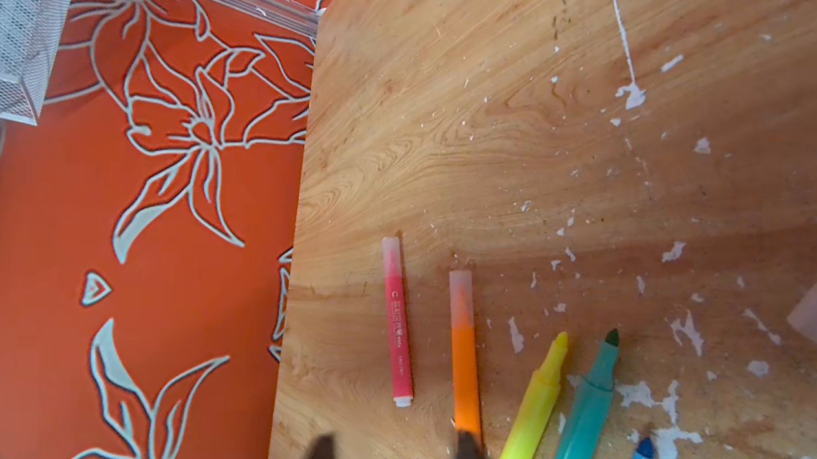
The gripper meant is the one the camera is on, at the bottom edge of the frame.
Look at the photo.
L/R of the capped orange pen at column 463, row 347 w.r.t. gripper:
Right
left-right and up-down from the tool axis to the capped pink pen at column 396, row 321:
0.1 in left; 6.1 in down
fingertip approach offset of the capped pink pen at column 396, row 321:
9.0 in
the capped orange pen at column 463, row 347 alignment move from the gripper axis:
1.6 in right; 4.6 in down
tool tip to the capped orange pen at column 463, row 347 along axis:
6.2 in
